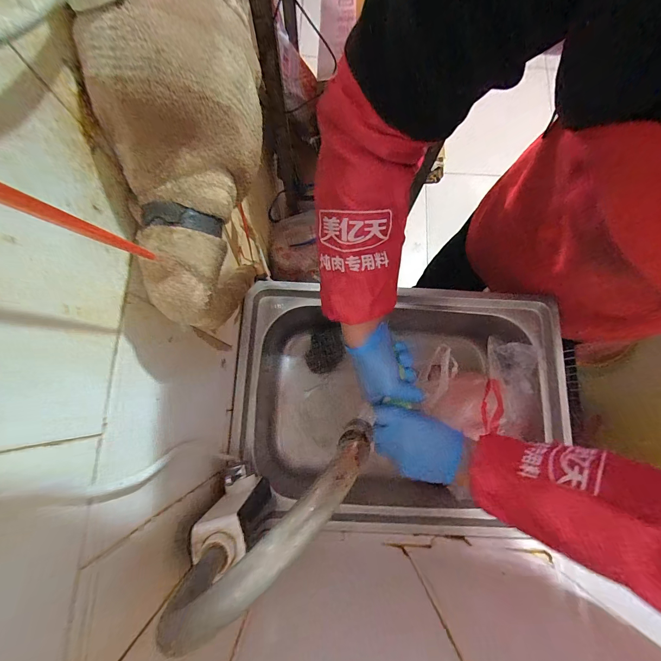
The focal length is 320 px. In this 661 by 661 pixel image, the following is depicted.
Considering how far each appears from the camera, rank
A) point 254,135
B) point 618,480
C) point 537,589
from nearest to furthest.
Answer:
point 254,135
point 618,480
point 537,589

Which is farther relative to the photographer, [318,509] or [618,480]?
[618,480]

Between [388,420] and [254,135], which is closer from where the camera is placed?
[254,135]

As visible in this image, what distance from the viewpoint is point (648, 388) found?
70.2cm

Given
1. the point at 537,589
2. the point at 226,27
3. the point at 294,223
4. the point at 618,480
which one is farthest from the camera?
the point at 294,223

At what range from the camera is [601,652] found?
13.81 inches

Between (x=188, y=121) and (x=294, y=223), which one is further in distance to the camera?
(x=294, y=223)

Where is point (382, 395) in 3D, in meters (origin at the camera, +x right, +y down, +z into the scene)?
(0.069, 0.086, 0.422)

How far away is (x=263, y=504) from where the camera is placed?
526 millimetres

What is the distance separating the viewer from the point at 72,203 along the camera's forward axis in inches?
7.94

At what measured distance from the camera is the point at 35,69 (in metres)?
0.175

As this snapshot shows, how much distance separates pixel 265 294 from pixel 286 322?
14.5 centimetres

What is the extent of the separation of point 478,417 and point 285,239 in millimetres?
597

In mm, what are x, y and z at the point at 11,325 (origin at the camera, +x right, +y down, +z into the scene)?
(-168, -3, 168)

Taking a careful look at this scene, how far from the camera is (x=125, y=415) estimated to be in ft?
0.866

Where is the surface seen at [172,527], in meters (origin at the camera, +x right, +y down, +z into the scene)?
(-0.163, 0.203, 0.328)

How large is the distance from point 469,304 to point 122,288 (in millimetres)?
570

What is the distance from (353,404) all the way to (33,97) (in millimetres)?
687

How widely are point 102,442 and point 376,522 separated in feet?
1.464

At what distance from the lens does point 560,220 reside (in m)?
0.476

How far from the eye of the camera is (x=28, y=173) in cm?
17.2

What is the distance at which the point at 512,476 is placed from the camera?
332 millimetres

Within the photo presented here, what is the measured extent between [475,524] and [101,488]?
21.66 inches
